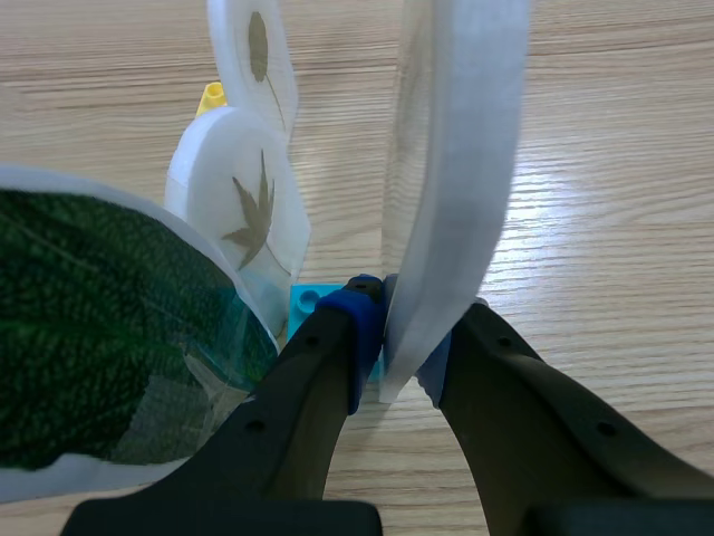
Point to an oval leaf, then give the depth in centimetres. (259,57), 14.8 centimetres
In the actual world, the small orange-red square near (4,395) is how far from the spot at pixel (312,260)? I don't see the small orange-red square anywhere in the frame.
